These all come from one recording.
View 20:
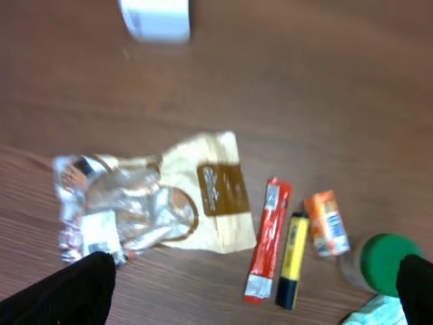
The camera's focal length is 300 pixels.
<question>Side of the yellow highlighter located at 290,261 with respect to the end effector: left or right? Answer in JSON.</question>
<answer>{"estimate": "right"}</answer>
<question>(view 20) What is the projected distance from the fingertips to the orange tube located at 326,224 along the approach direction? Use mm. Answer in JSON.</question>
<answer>{"estimate_mm": 214}</answer>
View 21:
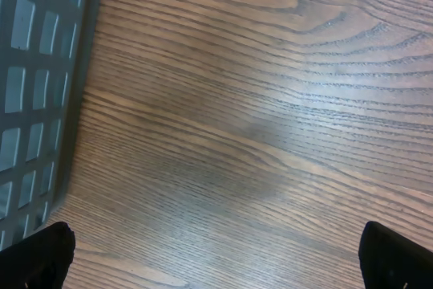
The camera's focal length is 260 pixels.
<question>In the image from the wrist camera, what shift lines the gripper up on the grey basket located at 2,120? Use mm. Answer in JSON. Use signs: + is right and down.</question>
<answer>{"right_mm": -115, "down_mm": -22}</answer>
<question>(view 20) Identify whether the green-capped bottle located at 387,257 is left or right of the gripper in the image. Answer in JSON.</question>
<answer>{"estimate": "right"}</answer>
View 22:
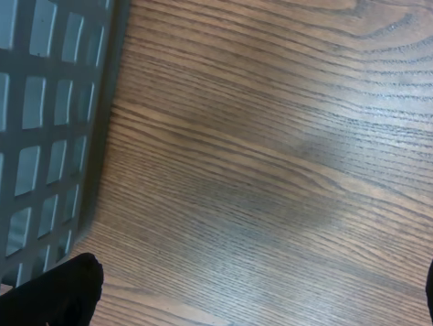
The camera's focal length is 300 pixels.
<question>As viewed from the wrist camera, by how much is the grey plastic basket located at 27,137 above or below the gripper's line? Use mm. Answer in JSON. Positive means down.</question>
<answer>{"down_mm": -20}</answer>
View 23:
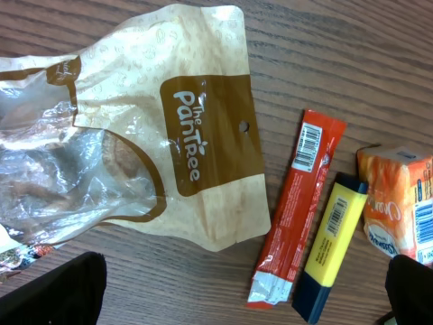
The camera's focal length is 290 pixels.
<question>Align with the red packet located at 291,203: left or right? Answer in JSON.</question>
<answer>{"estimate": "right"}</answer>
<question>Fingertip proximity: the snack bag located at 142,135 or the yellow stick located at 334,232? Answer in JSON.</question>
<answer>{"estimate": "snack bag"}</answer>
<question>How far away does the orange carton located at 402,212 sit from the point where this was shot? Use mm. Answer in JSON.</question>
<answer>{"estimate_mm": 182}</answer>
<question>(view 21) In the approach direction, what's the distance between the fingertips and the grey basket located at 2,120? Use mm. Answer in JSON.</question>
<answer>{"estimate_mm": 63}</answer>
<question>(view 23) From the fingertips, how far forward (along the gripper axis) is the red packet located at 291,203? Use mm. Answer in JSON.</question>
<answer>{"estimate_mm": 108}</answer>
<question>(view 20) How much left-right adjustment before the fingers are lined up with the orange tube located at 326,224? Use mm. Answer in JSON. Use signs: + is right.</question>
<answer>{"right_mm": 79}</answer>
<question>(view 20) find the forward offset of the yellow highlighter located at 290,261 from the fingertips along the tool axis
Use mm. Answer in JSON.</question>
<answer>{"estimate_mm": 205}</answer>
